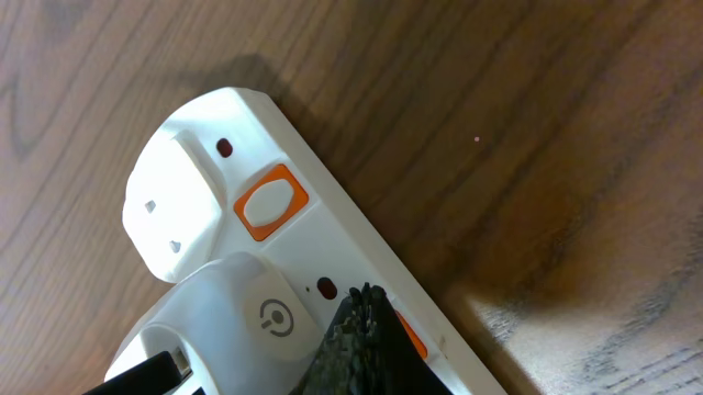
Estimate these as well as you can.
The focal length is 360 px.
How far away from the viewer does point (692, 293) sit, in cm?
~8.4cm
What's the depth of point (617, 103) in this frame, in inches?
~3.4in
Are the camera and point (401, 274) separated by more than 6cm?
yes
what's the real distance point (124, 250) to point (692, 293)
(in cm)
~22.7cm
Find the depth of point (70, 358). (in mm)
~230mm
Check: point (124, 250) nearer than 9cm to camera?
no
